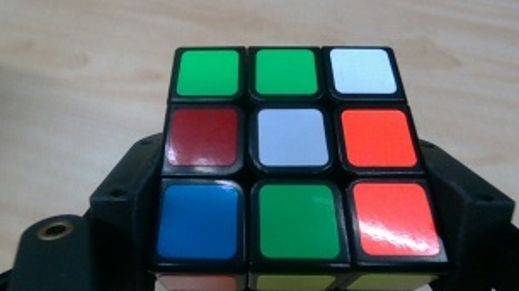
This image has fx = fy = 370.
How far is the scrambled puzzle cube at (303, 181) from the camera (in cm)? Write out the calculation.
Real size ≈ 4.9 cm
Endpoints: (162, 181), (426, 181)
Apparent size = 426 - 162 = 264 px
Depth = focal length * real size / apparent size = 370 * 4.9 / 264 = 6.9 cm
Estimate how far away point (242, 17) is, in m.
0.24
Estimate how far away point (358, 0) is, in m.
0.25
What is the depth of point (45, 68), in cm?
22.1
